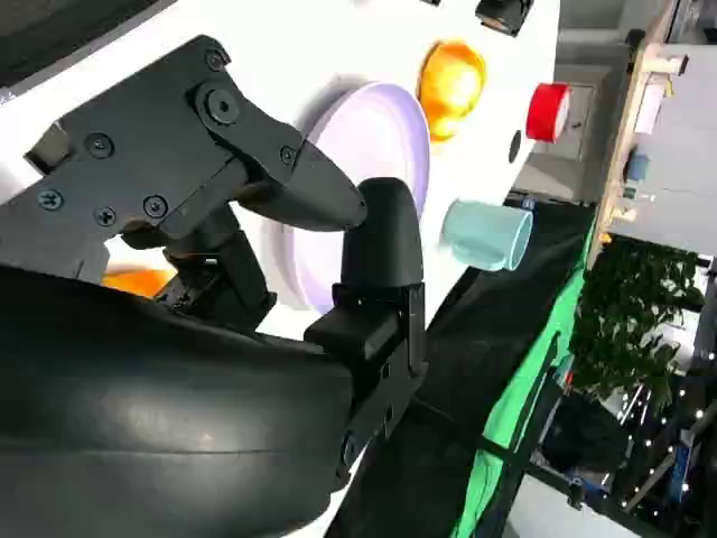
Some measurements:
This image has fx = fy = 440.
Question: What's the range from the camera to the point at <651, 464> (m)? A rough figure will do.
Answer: 4.79 metres

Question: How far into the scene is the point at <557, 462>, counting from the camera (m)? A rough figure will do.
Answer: 3.19 metres

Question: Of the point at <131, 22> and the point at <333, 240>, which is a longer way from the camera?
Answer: the point at <333, 240>

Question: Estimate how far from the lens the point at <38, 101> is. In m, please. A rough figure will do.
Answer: 0.17 metres

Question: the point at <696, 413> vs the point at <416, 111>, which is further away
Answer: the point at <696, 413>

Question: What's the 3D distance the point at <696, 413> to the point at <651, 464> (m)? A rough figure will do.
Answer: 0.77 metres

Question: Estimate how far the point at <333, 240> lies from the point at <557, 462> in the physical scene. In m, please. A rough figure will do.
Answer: 3.49 metres

